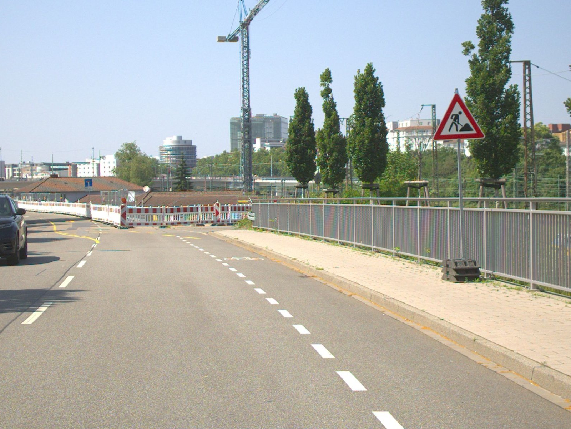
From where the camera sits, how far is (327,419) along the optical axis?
836cm

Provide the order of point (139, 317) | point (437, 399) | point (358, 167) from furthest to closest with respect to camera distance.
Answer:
point (358, 167) → point (139, 317) → point (437, 399)

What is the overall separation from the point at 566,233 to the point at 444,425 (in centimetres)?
863

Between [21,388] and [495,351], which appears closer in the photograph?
[21,388]

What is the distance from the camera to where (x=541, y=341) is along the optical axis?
11.8 meters

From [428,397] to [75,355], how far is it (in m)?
3.98

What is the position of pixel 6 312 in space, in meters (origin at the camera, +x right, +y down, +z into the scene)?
(-3.70, 1.29, 16.14)

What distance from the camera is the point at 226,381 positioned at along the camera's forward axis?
397 inches

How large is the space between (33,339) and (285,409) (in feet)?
17.1

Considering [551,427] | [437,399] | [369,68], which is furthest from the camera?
[369,68]

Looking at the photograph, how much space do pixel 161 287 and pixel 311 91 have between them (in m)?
33.8

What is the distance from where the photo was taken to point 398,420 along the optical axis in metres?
8.38

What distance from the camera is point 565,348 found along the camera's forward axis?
1137cm

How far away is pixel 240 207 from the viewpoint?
64.7 m

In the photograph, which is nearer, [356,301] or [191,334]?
[191,334]

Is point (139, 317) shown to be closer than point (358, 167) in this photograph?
Yes

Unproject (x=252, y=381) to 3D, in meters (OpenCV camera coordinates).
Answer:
(-0.27, 1.37, 10.09)

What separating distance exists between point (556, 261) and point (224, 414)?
30.3 feet

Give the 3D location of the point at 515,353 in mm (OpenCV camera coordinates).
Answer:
(2101, 1258, 11199)

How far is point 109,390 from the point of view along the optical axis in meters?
9.62

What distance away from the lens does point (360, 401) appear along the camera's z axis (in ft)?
30.5

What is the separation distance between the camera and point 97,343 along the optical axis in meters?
12.7

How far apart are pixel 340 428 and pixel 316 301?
986 centimetres
